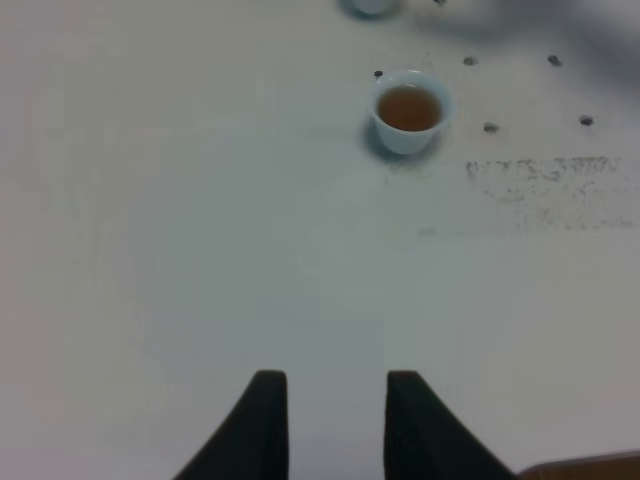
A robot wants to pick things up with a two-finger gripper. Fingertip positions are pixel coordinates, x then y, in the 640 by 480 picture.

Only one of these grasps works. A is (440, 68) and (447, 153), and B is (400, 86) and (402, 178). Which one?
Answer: B

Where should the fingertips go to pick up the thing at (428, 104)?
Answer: [[350, 121], [462, 139]]

